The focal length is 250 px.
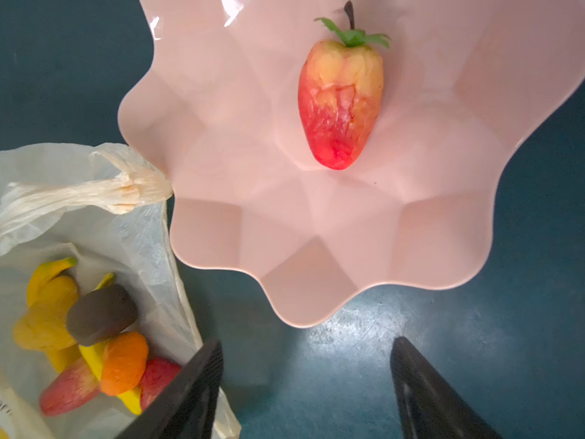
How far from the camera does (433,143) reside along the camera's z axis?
14.4cm

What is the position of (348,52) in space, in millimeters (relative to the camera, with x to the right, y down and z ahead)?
(33, -91, 139)

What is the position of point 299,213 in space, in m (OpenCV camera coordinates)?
(0.007, -0.005, 0.194)

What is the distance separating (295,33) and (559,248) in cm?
23.0

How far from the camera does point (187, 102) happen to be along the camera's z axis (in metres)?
0.195

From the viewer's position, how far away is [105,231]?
0.993 ft

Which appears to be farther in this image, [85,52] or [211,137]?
[85,52]

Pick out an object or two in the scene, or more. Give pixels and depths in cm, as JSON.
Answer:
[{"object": "lemon", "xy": [44, 319], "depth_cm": 31.4}, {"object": "pink scalloped dish", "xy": [323, 228], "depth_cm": 18.4}, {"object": "banana", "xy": [46, 271], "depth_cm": 33.8}]

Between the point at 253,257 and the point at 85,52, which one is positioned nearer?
the point at 253,257

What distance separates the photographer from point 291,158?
20.2 cm

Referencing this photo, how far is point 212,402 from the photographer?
0.091 m

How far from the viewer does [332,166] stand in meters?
0.173

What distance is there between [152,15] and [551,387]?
1.213ft

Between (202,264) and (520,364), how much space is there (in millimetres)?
240

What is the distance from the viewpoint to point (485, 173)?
0.392ft

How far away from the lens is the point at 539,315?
16.5 cm

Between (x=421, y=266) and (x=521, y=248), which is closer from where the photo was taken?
(x=421, y=266)

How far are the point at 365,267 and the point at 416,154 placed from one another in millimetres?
75
